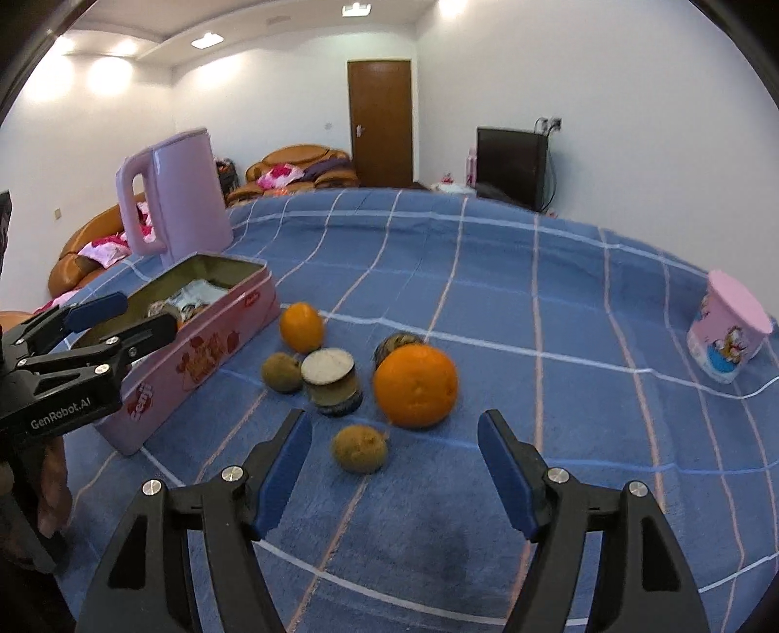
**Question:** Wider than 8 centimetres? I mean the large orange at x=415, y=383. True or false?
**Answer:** False

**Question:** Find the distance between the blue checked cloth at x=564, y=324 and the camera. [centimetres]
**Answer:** Close to 23.9 centimetres.

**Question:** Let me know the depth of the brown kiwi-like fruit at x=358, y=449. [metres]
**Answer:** 0.137 metres.

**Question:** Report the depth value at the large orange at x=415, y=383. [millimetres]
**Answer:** Its depth is about 150 millimetres.

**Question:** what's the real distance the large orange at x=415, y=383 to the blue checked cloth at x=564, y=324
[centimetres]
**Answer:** It's about 17.2 centimetres.

